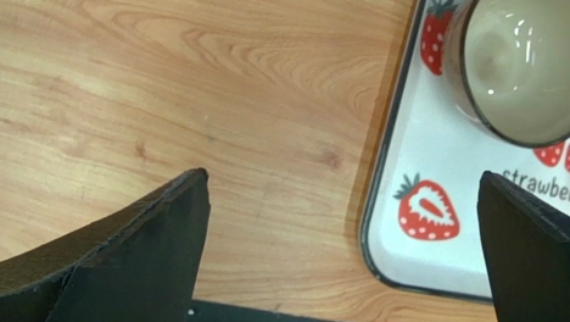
At what distance from the camera does the point at <33, 18> appear? Tell me briefly.
Roughly 12.9 inches.

what's the real distance the point at <445, 72> to the point at <83, 93>
Tell me briefly.
Somewhere around 9.4 inches.

Which is closer: the point at <445, 72>, the point at <524, 220>? Tell me briefly.
Closer: the point at <524, 220>

